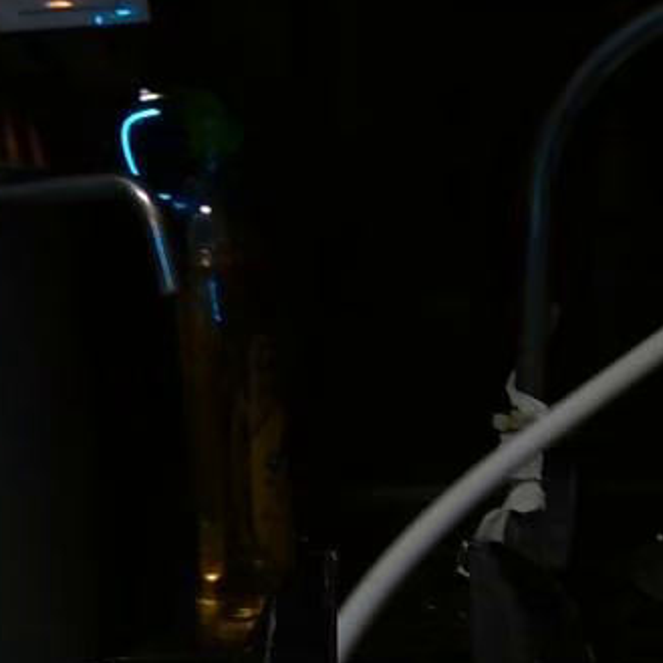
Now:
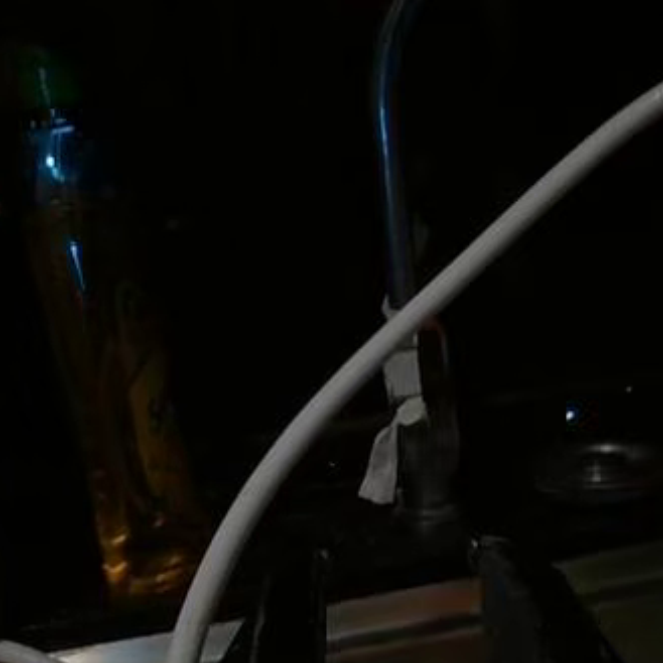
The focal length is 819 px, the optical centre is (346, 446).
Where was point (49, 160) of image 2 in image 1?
[205, 208]
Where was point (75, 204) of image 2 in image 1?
[223, 256]
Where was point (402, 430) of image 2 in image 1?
[513, 515]
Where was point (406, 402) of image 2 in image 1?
[521, 485]
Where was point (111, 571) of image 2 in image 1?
[205, 605]
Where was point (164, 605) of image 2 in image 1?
hidden
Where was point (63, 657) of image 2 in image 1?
out of view
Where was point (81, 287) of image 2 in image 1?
[218, 335]
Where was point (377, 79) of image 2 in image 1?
[540, 166]
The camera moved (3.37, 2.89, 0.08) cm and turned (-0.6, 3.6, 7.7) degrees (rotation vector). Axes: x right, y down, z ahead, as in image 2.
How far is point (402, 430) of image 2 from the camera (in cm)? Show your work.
In image 1: (513, 515)
Lens distortion: small
Without the rotation = (513, 515) rotated by (0.6, -3.6, -7.7) degrees = (467, 486)
Disparity in x = 467 − 402 = 65 px
Pixels from centre = 467 − 346 = 121 px
Depth = (focal length × move right − pixels from centre × move ahead) ÷ disparity = (819 × 3.37 − 121 × 0.08) ÷ 65 = (2760.03 − 9.68) ÷ 65 = 2750.35 ÷ 65 = 42.3 cm
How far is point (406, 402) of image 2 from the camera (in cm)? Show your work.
In image 1: (521, 485)
Lens distortion: small
Without the rotation = (521, 485) rotated by (0.6, -3.6, -7.7) degrees = (471, 456)
Disparity in x = 471 − 406 = 65 px
Pixels from centre = 471 − 346 = 125 px
Depth = (focal length × move right − pixels from centre × move ahead) ÷ disparity = (819 × 3.37 − 125 × 0.08) ÷ 65 = (2760.03 − 10) ÷ 65 = 2750.03 ÷ 65 = 42.3 cm
